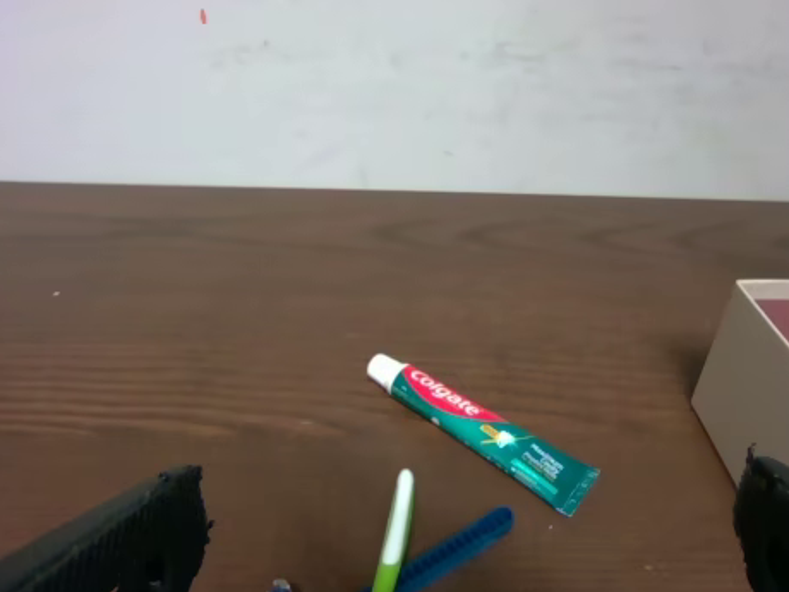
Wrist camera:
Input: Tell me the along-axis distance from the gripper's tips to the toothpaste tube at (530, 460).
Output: 5.9 in
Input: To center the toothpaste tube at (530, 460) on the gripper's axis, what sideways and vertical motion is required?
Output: right: 1.5 in and down: 5.3 in
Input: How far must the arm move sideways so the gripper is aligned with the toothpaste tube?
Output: right: 1.5 in
